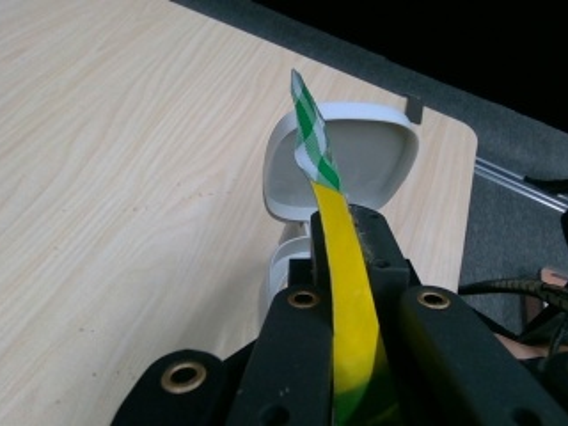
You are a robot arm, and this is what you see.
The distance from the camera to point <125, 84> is 16.1 in.
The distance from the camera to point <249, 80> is 17.4 in.
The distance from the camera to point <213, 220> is 13.2 in.
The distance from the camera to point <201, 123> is 15.5 in.
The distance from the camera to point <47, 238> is 12.0 in.
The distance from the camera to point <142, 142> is 14.6 in.
